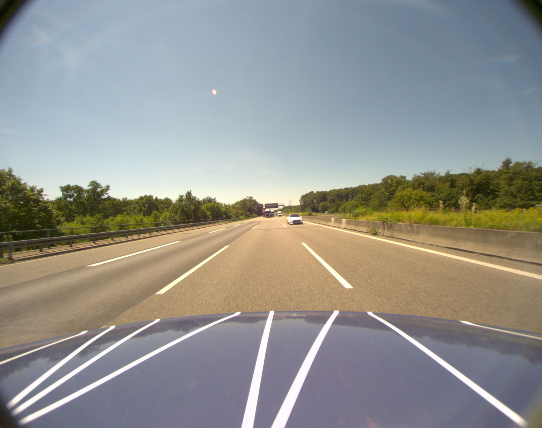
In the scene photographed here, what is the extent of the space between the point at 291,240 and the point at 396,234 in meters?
5.45

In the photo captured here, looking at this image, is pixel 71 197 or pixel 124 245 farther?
pixel 71 197

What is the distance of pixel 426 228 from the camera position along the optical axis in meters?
8.11

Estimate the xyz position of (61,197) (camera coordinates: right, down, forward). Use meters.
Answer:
(-84.46, -7.34, 76.34)

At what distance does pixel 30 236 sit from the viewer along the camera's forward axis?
1113cm

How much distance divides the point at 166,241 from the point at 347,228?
13994mm

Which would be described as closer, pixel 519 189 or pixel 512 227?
pixel 512 227

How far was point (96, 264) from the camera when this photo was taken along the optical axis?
719cm

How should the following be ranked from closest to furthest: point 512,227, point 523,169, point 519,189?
point 512,227, point 519,189, point 523,169

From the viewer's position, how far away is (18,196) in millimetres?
11516

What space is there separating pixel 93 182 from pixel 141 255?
99.4 m

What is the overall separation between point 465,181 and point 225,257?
8343 centimetres

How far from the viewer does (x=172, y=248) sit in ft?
33.9

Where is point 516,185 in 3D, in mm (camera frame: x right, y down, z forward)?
(62008, -7777, 48347)

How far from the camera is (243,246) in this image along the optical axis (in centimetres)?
1007

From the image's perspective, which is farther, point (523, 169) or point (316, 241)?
point (523, 169)

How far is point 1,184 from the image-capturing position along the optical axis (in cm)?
1105

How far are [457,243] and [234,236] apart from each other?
12.8 m

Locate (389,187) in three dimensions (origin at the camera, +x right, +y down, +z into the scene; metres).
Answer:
(48.66, -11.96, 78.70)

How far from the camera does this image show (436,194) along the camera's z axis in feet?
168

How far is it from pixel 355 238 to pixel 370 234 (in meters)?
1.62

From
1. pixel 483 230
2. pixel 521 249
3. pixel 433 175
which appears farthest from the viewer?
pixel 433 175

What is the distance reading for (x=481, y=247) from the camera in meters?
5.95
